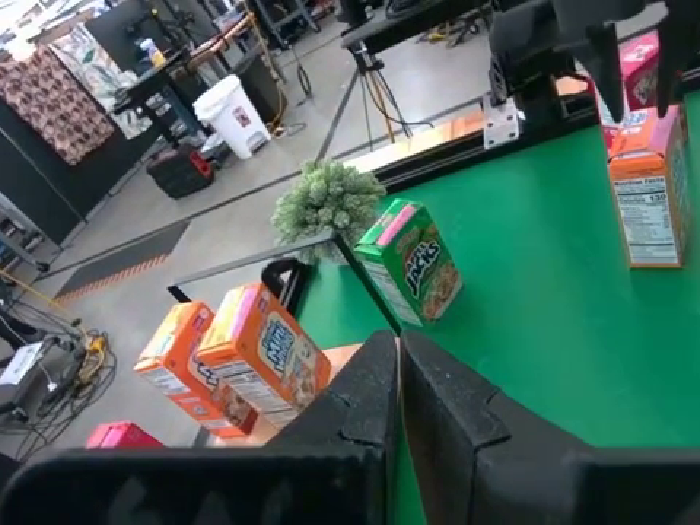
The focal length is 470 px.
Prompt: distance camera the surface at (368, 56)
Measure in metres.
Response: Around 1.12 m

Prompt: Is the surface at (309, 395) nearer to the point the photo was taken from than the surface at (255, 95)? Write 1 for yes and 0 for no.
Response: 1

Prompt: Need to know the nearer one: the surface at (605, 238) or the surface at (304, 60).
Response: The surface at (605, 238)

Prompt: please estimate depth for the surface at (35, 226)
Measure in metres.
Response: Around 4.76 m

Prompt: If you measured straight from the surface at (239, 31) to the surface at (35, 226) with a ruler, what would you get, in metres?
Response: Around 2.86 m

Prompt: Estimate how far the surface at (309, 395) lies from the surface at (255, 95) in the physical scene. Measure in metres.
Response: Around 4.22 m

